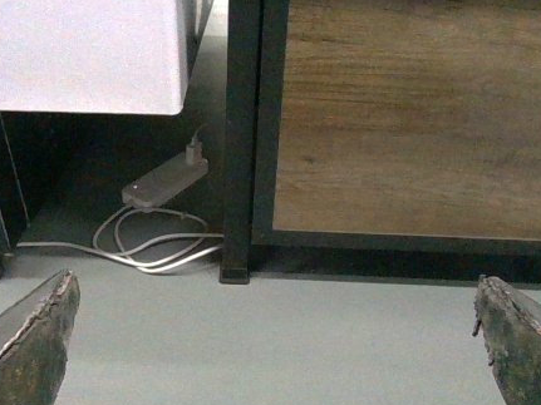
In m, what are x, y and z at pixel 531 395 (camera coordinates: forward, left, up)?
(0.088, -0.044, -0.032)

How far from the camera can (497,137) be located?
2.356ft

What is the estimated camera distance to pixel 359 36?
63.4cm

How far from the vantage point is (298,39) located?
24.95 inches

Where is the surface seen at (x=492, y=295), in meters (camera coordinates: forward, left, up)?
(0.098, -0.042, -0.017)

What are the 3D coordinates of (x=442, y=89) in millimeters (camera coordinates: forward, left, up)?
(675, -227, 150)

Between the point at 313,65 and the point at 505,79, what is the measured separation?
0.826 ft

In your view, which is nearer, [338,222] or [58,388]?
[58,388]

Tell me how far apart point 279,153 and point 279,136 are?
28mm

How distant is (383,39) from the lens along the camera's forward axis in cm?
63.6

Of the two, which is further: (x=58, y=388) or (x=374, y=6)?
(x=374, y=6)

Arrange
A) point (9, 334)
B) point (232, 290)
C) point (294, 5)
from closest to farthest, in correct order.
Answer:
point (9, 334)
point (294, 5)
point (232, 290)

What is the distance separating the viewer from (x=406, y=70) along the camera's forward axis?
65.9 cm

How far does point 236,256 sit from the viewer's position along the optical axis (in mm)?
833

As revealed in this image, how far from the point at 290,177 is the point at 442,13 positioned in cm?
29.5

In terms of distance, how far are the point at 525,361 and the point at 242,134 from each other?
63.2cm

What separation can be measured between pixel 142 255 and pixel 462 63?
1.966 feet

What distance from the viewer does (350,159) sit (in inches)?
28.84

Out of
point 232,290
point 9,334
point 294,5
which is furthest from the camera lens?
point 232,290

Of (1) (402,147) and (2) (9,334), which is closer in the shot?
(2) (9,334)

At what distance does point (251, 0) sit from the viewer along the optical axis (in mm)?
596

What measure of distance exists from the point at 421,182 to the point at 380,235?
10.8 centimetres

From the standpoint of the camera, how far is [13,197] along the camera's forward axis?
0.814 m
